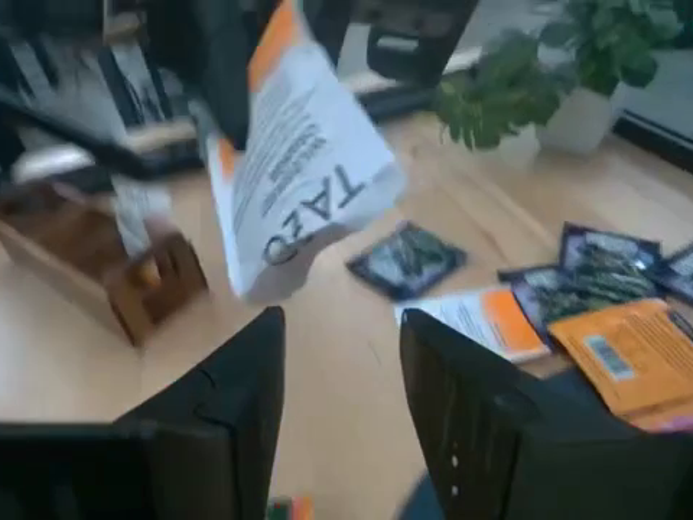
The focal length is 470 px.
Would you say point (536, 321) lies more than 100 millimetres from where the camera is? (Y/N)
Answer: Y
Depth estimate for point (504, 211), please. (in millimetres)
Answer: About 420 millimetres.
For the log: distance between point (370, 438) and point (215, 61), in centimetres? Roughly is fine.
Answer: Close to 21 centimetres.
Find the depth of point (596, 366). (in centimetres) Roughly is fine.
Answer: Roughly 28 centimetres from the viewpoint.
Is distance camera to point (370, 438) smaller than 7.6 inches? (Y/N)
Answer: N
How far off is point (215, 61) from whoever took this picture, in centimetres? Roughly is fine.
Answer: About 14 centimetres from the camera.
